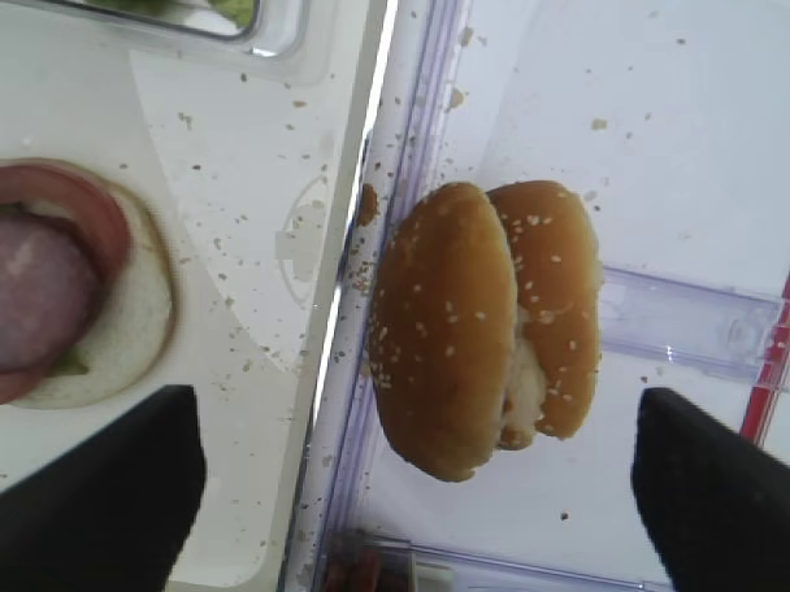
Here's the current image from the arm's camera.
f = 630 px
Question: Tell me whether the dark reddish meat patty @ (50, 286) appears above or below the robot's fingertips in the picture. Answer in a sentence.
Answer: The dark reddish meat patty @ (50, 286) appears above the robot's fingertips in the picture.

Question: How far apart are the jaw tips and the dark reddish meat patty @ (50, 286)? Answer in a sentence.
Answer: Measured at the fingertips, my distance to the dark reddish meat patty @ (50, 286) is 15.7 cm.

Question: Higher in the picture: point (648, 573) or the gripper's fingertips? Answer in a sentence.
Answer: In the picture, the gripper's fingertips appear higher than point (648, 573).

